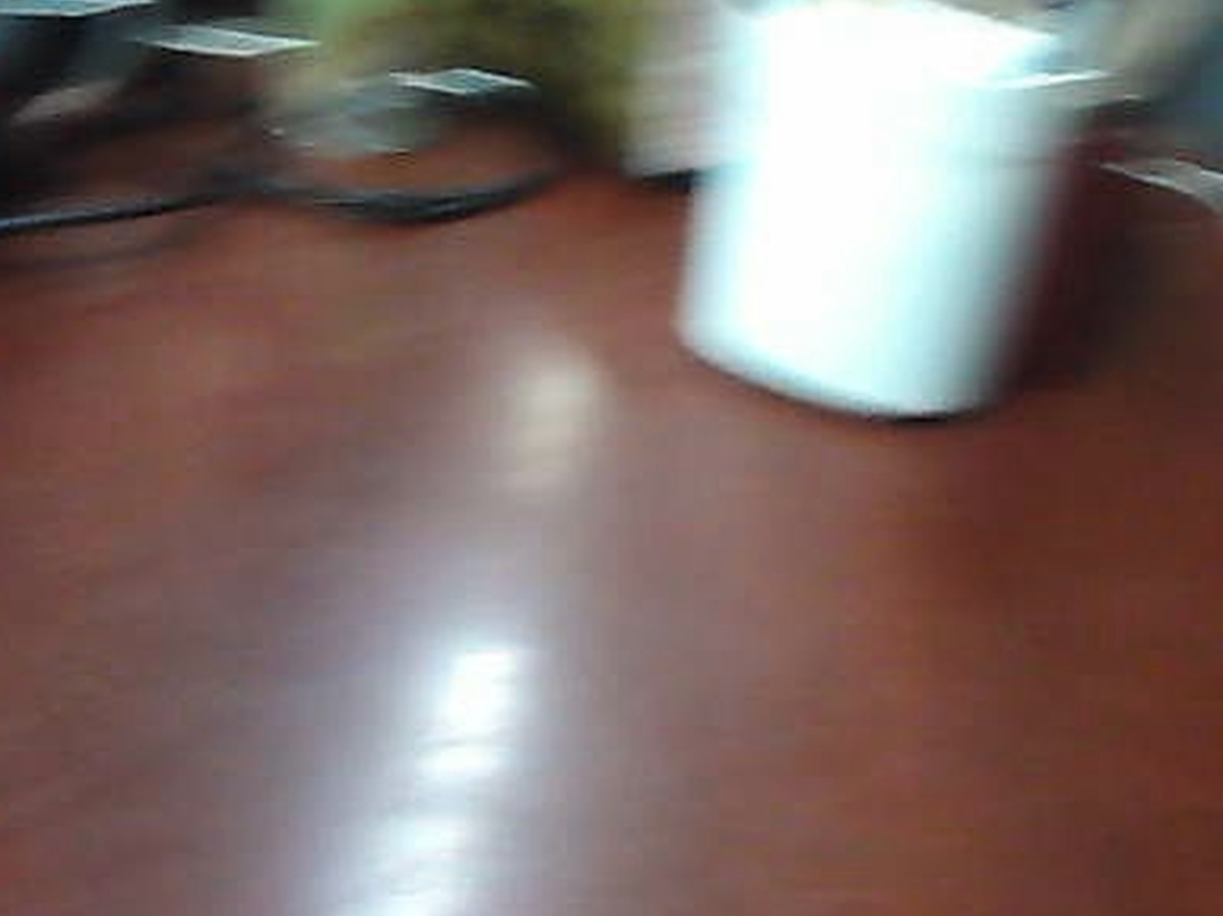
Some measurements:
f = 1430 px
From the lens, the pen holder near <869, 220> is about 14.6 in away.
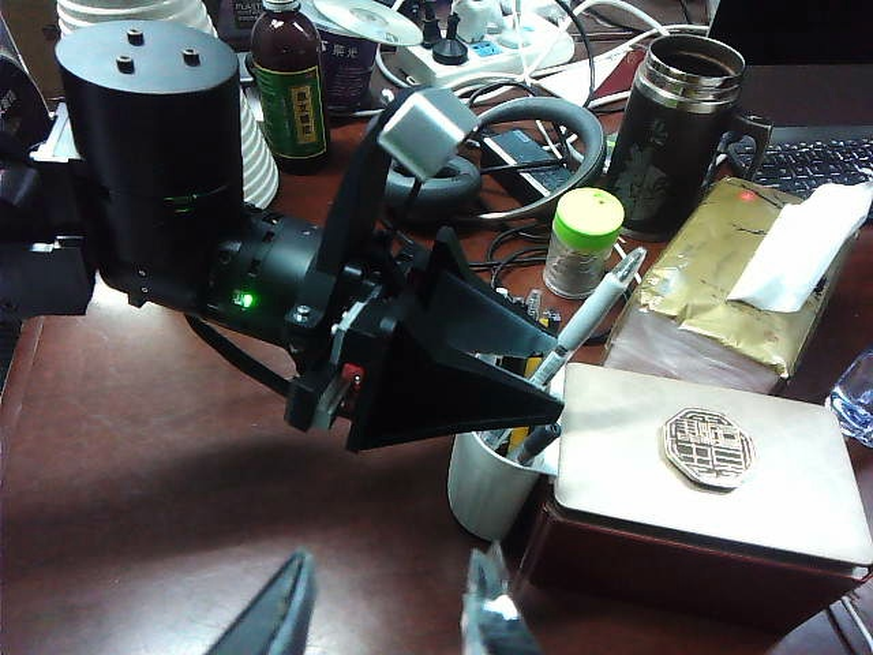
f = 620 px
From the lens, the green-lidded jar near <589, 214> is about 18.4 in away.
